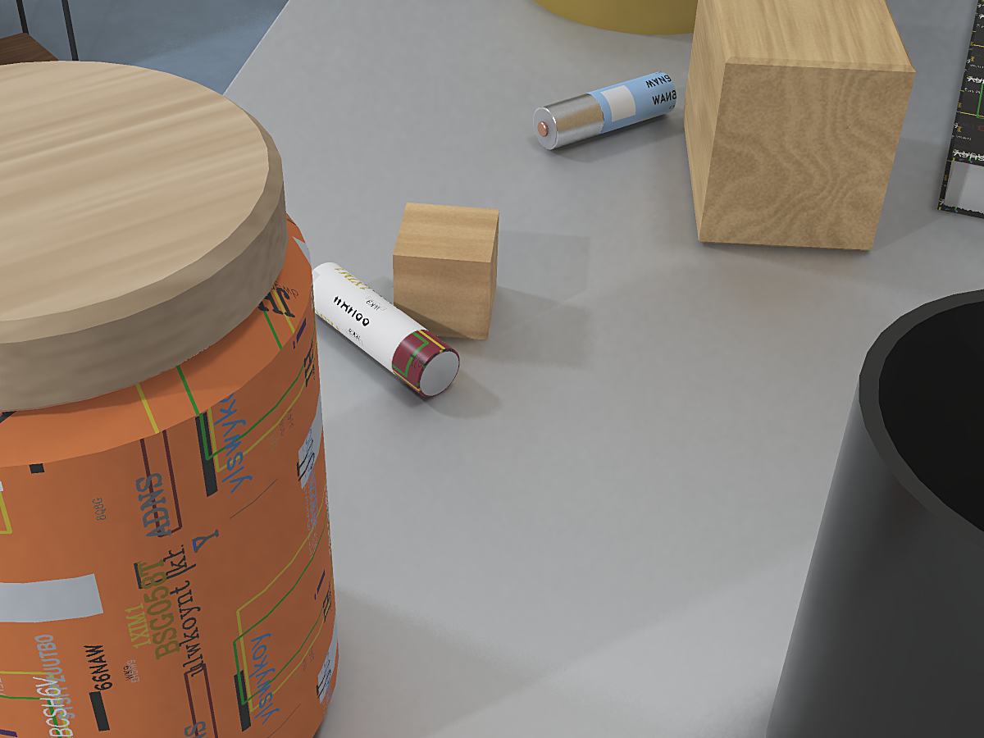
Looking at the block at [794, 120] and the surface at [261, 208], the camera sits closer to the surface at [261, 208].
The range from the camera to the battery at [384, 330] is 13.6 inches.
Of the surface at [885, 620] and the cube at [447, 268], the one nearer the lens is the surface at [885, 620].
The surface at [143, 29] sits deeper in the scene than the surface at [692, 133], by 63.9 inches.
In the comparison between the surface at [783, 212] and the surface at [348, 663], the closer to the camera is the surface at [348, 663].
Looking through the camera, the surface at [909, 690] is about 8.1 inches away.
